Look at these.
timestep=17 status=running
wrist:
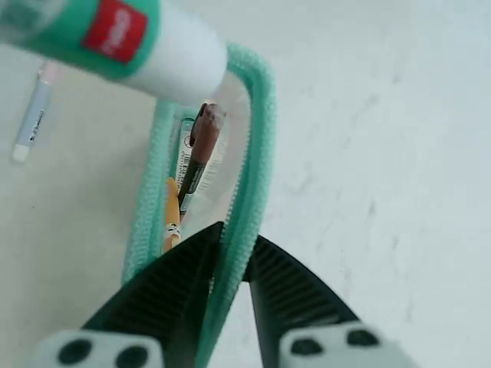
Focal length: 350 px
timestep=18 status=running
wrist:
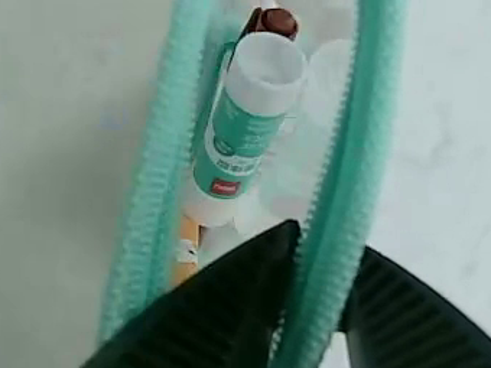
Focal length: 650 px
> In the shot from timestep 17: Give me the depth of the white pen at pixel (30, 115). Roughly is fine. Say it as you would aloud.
Three hundred eight millimetres
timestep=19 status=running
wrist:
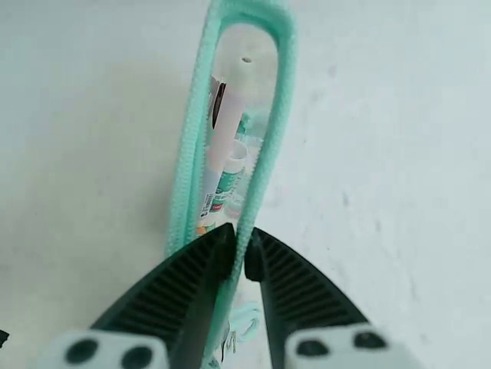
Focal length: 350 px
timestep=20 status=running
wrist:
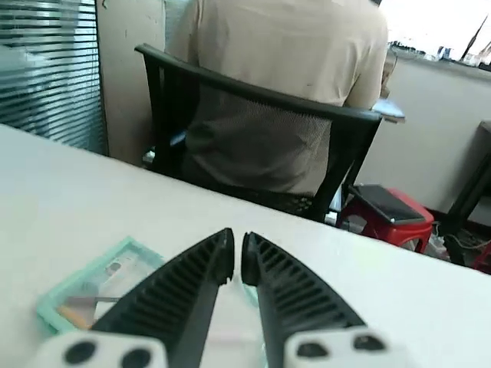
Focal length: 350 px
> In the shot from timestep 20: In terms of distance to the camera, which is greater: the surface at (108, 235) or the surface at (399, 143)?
The surface at (399, 143)
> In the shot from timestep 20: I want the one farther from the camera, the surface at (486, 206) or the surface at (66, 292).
The surface at (486, 206)
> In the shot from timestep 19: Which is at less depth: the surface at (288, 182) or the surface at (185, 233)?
The surface at (185, 233)
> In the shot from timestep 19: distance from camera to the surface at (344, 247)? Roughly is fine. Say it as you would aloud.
Three hundred nine millimetres
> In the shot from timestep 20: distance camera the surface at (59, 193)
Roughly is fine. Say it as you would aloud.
Four hundred seventy-nine millimetres
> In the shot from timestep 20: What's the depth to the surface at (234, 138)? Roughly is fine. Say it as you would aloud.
Eight hundred fifteen millimetres
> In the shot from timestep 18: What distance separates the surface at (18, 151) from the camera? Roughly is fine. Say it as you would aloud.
Three hundred nineteen millimetres
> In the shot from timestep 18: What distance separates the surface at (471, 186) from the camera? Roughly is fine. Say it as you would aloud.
Two hundred ninety-nine millimetres
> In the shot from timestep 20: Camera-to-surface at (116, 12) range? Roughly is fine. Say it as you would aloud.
One thousand one hundred fourteen millimetres
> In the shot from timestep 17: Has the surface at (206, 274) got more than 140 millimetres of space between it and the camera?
No
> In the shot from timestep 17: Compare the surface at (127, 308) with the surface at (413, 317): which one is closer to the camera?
The surface at (127, 308)
